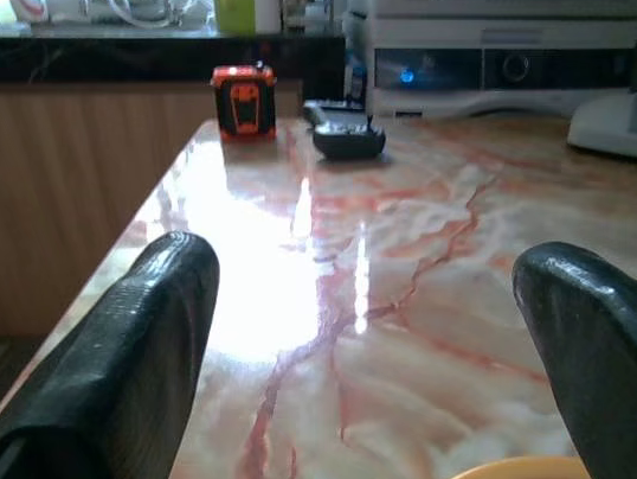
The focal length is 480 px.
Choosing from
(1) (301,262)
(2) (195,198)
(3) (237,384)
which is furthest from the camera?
(2) (195,198)

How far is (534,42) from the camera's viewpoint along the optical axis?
2.505 ft

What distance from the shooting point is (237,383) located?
0.240 m

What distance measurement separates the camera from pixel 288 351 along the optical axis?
26.1cm

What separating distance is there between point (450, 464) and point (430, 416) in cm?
2.6

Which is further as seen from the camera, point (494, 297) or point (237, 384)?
point (494, 297)

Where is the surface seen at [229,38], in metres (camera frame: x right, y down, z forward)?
(-0.162, -0.366, 0.879)

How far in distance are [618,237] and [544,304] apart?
1.163ft

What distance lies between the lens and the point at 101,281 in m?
0.326

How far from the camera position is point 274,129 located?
63.0 cm

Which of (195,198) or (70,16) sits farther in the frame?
(70,16)

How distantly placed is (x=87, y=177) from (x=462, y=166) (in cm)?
84.5

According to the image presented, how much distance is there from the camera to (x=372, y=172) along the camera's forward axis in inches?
20.24

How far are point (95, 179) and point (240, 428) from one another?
981 mm

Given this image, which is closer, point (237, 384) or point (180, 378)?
point (180, 378)

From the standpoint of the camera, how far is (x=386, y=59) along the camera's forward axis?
792 mm

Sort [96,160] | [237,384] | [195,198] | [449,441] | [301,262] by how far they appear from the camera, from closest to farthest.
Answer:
[449,441]
[237,384]
[301,262]
[195,198]
[96,160]

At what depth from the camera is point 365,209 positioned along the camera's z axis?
42.8 cm

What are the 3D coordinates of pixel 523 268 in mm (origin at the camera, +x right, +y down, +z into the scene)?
(43, 6, 99)

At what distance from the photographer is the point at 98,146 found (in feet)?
3.356

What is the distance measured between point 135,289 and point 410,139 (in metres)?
0.593

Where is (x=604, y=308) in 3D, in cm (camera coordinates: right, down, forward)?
(4.4, 1.1, 7.2)

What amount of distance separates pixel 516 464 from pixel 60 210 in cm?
114.9
